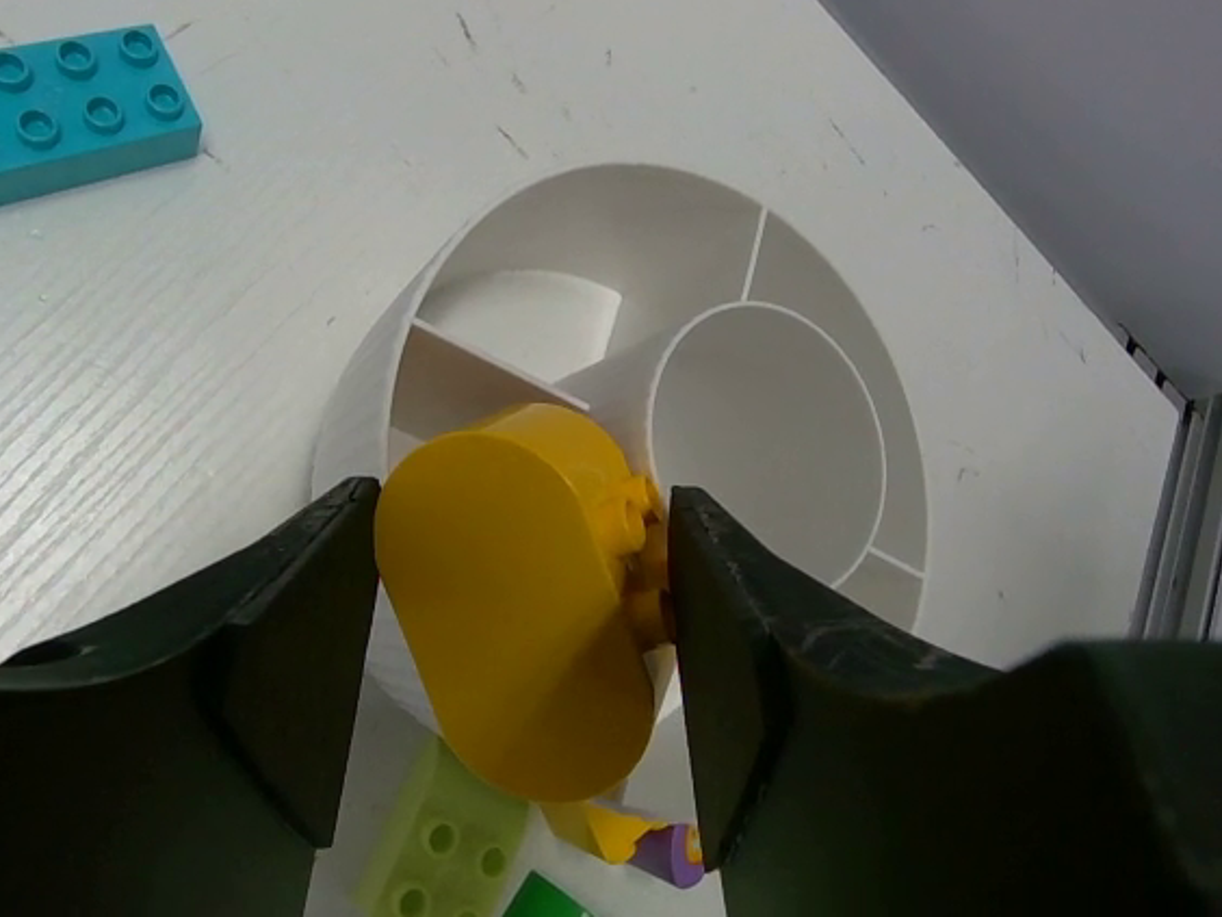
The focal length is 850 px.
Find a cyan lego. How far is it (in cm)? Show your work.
Location: (46, 109)
Endpoints: (31, 45), (67, 190)
Size in pixels = sqrt((67 - 31)^2 + (190 - 45)^2) = 149 px
Real size: about 3.6 cm
Depth = focal length * real size / size in pixels = 850 * 3.6 / 149 = 20.5 cm
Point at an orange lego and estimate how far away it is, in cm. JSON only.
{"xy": [508, 636], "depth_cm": 13.6}
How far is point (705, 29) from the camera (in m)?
0.362
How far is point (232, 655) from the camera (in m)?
0.082
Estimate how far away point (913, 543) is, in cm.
22.6
